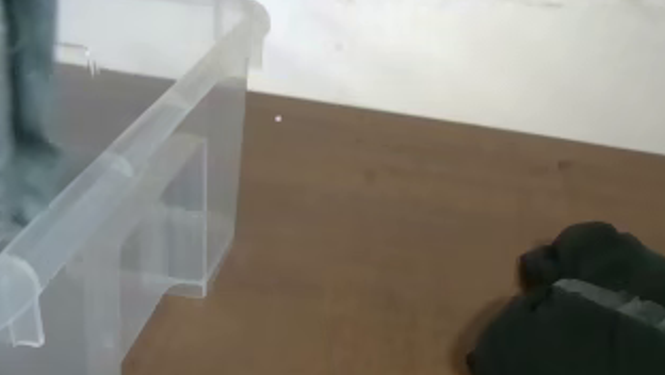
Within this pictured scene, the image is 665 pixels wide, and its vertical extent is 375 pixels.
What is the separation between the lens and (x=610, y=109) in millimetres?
592

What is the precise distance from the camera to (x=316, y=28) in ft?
1.98

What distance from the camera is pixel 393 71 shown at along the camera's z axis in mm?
611

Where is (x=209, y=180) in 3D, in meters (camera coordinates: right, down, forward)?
(-0.058, -0.003, 0.356)

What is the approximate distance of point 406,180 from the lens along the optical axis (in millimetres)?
517

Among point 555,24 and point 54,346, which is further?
point 555,24

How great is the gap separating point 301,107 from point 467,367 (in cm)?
33.0

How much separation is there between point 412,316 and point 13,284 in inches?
9.44

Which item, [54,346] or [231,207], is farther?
[231,207]

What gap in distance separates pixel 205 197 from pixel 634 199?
13.63 inches

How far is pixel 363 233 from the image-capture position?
1.480 ft

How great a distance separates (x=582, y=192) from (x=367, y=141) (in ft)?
0.58

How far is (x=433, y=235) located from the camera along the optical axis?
454 millimetres

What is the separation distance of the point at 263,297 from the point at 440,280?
0.344 ft

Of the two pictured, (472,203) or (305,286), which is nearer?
(305,286)

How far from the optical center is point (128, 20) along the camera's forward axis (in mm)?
396

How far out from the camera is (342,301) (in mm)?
387

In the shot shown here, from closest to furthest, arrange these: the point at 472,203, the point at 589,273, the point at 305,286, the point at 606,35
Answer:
the point at 589,273 → the point at 305,286 → the point at 472,203 → the point at 606,35

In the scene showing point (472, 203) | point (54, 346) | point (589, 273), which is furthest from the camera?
point (472, 203)

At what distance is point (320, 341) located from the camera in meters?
0.36

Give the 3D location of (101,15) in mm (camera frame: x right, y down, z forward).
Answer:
(-118, -89, 397)

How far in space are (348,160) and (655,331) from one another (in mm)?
279

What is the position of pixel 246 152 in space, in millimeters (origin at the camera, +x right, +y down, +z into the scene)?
(-61, -25, 537)
